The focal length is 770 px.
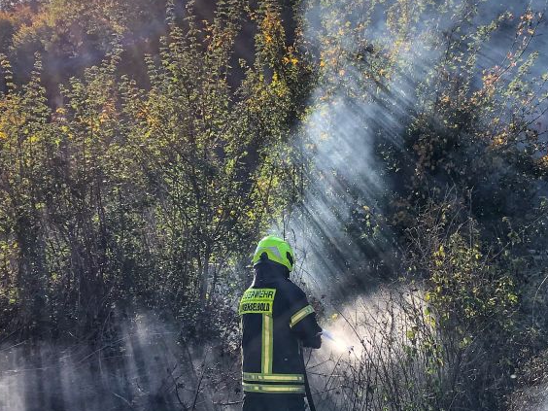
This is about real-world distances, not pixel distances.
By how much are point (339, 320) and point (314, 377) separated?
609 mm

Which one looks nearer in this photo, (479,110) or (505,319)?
(505,319)

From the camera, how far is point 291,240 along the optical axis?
8.19 meters

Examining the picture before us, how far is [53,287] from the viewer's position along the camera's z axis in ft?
26.9

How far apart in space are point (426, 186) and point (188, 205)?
8.70ft

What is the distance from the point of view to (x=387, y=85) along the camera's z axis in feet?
30.0

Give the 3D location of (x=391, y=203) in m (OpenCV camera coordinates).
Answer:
(1.33, -0.02, 8.60)

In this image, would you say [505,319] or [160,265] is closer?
[505,319]

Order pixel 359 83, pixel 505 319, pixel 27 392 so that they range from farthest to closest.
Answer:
1. pixel 359 83
2. pixel 27 392
3. pixel 505 319

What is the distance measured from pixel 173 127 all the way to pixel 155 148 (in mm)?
274

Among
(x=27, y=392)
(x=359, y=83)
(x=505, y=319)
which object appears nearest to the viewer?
(x=505, y=319)

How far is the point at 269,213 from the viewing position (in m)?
7.84

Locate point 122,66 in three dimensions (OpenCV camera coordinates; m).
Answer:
(-3.14, -2.90, 16.49)

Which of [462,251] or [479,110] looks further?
[479,110]

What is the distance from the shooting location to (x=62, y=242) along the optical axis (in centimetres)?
821

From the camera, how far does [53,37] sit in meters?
22.6

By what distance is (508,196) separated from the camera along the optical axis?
8639 millimetres

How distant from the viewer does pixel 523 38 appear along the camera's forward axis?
954 centimetres

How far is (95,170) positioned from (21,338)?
1968mm

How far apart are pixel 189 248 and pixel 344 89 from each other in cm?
295

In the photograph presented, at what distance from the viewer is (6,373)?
7.79 metres

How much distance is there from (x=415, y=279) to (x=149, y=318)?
3.05m

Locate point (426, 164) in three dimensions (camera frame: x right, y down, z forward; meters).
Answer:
(1.73, -0.46, 8.62)
